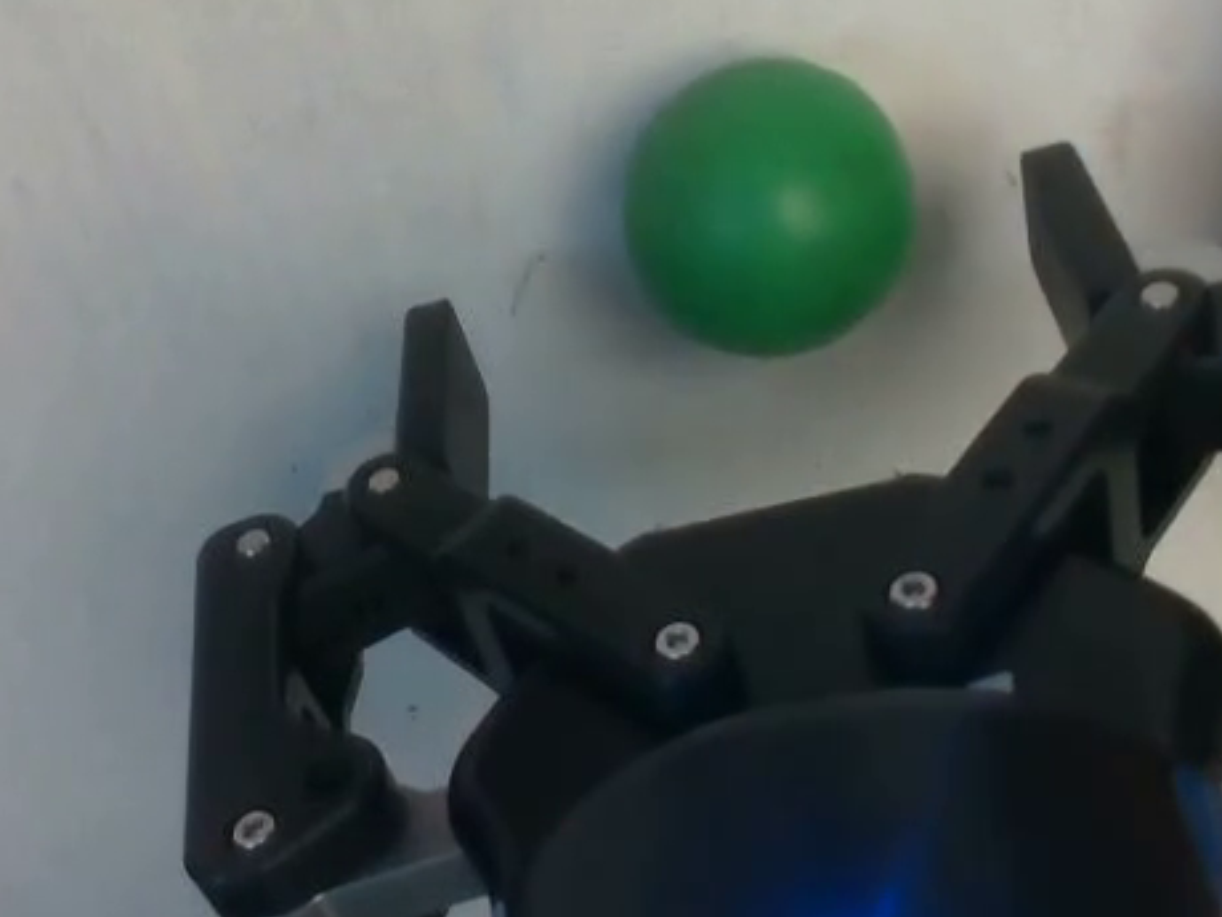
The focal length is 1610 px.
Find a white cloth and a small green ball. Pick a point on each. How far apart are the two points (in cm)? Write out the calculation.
White cloth: pixel (9, 139), depth ≈ 25.8 cm
Small green ball: pixel (769, 203), depth ≈ 22.8 cm
Offset in the image plane ≈ 11.7 cm
Depth offset = 25.8 − 22.8 = 3.0 cm
Distance = √(offset in the image plane² + depth offset²) = √(11.7² + 3.0²) = 12.1 cm
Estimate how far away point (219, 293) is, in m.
0.275
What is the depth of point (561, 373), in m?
0.286
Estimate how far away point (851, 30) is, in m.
0.252
